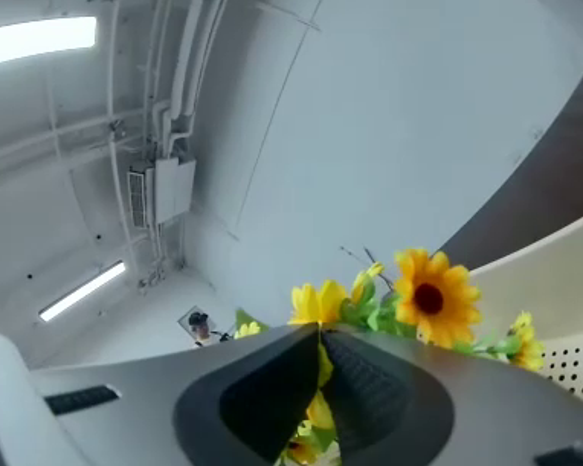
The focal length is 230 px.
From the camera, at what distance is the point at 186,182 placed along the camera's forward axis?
2622mm

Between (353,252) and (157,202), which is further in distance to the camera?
(157,202)

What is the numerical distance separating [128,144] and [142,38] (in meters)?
1.038

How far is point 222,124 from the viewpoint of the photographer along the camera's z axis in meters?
2.233

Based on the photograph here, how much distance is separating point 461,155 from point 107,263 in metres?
4.199

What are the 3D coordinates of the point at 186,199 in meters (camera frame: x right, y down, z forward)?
(-1.347, -0.409, 2.854)

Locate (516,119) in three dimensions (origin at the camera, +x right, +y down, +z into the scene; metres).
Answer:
(1.361, -0.663, 0.911)

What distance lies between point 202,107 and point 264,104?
0.892 m

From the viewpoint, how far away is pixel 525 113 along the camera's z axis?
2.817 feet

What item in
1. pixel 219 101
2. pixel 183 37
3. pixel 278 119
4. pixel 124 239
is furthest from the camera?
pixel 124 239

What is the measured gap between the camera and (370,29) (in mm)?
1123

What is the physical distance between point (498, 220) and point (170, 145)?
2.471m

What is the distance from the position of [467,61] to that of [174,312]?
15.839 feet

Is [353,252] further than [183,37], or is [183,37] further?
[353,252]

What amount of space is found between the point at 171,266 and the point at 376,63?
14.456ft

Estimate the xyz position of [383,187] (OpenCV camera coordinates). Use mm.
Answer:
(709, -348, 1656)

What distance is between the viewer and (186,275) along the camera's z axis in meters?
4.263

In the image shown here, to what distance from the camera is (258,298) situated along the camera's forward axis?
11.557ft

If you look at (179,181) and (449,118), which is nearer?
(449,118)

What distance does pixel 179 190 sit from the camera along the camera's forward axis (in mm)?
2598

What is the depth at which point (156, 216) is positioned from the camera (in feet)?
8.496

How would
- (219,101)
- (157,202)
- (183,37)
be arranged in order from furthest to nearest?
(157,202), (219,101), (183,37)

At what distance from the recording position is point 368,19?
3.563 feet
